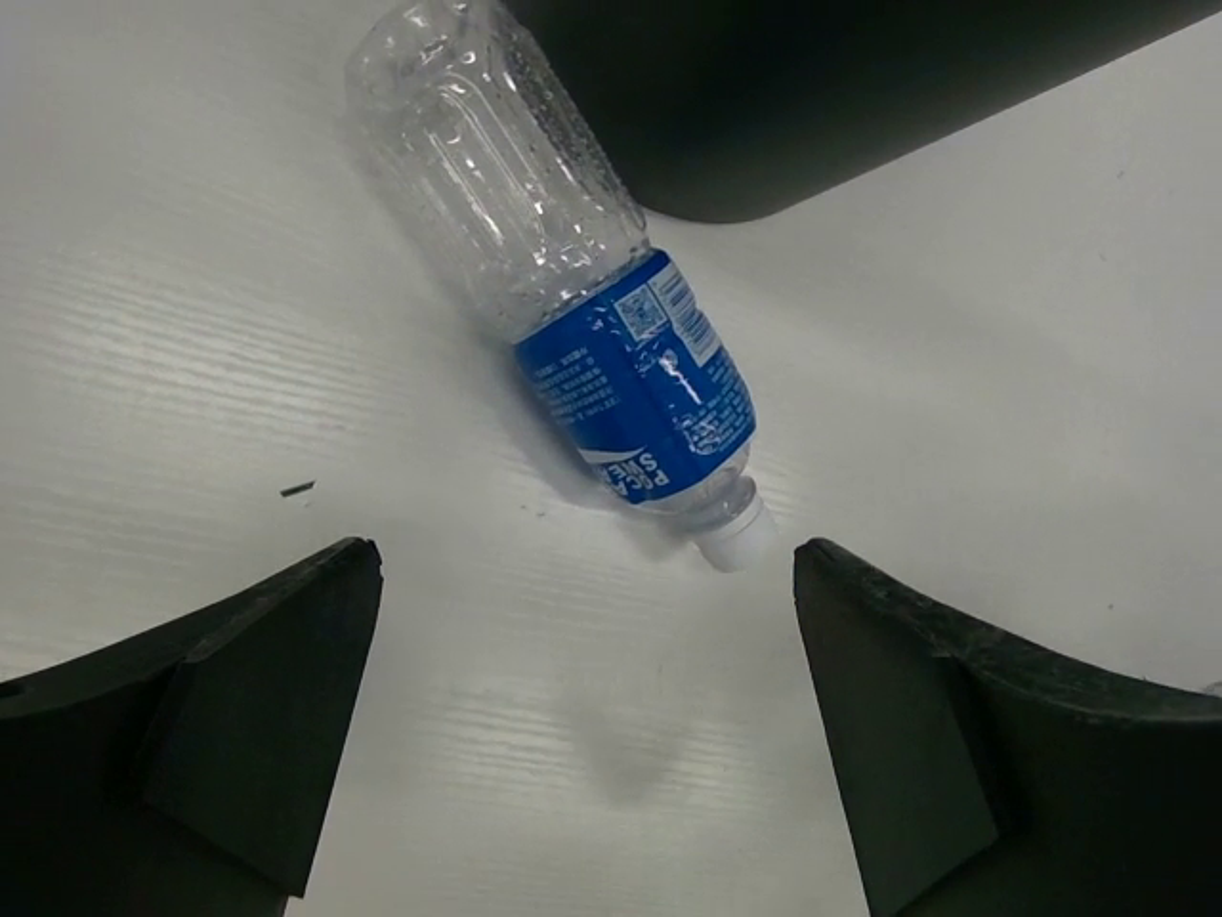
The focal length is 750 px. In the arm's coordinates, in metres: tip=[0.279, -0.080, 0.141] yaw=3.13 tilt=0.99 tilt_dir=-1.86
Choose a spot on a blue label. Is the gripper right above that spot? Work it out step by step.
Blue label: at (631, 371)
Spot straight below the gripper: (457, 529)
Offset right in the picture ≈ 0.041 m
Offset up in the picture ≈ 0.050 m
Picture right, in the arm's axes = (cos(yaw), sin(yaw)) = (cos(3.13), sin(3.13)) = (-1.000, 0.012)
Picture up, in the arm's axes = (-sin(yaw), cos(yaw)) = (-0.012, -1.000)
Move = offset right × picture right + offset up × picture up = 0.041 × (-1.000, 0.012) + 0.050 × (-0.012, -1.000) = (-0.042, -0.050) m
Target = tip + move = (0.279, -0.080) + (-0.042, -0.050) = (0.237, -0.130) m
Distance to move = √((-0.042)² + (-0.050)²) = 0.065 m
Lined up (within 0.02 m)? 0.065 ≥ 0.02, so no
